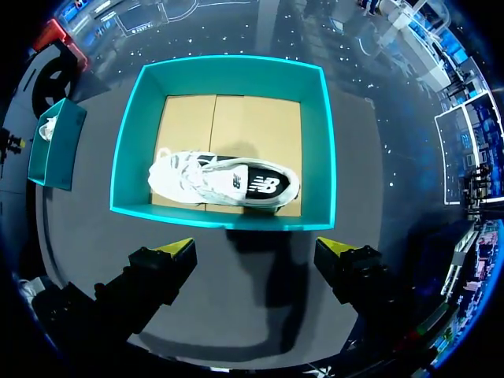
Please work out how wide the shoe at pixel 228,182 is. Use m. 0.078 m
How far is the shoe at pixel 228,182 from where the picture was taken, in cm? 26.2 cm
